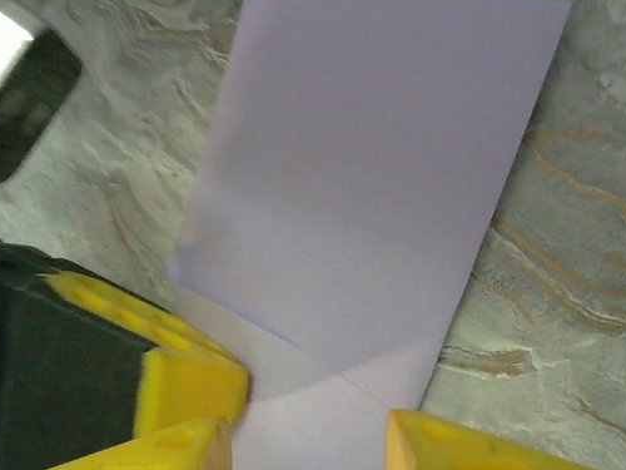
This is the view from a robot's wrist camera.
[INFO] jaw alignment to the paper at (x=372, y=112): 0.02m to the right, then 0.05m up
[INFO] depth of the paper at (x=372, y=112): 0.13m
